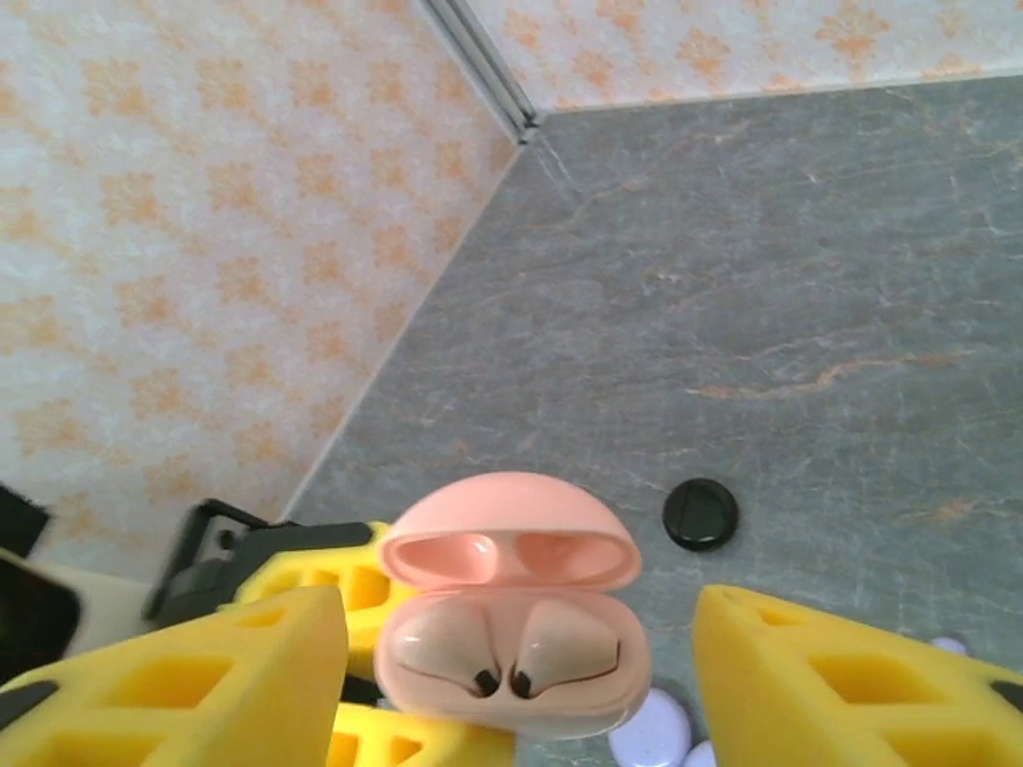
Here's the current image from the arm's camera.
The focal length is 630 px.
Sorting detections by x descending, would the black round disc at x=700, y=516 come after or before an object sitting exactly at the image centre?
1) before
2) after

1

The black round disc at x=700, y=516 should sit in the middle of the final image. Trimming is not allowed, only adding canvas: which side, left or right?
1) right
2) left

1

